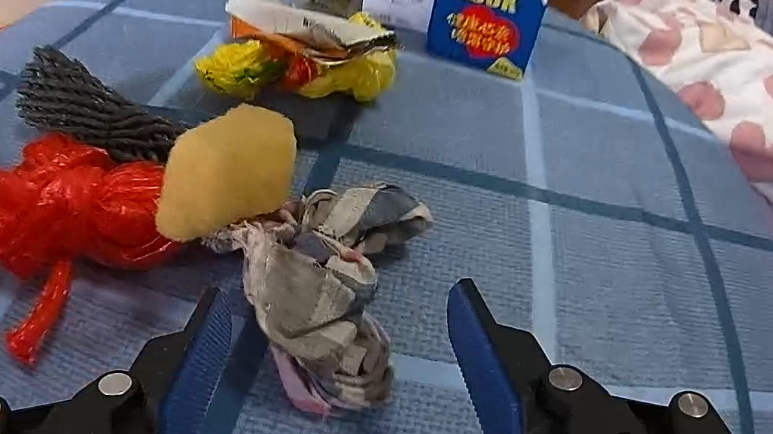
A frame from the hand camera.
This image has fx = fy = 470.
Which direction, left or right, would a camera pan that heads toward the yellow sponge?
Left.
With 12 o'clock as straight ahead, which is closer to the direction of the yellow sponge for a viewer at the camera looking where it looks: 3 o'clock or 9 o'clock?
9 o'clock.
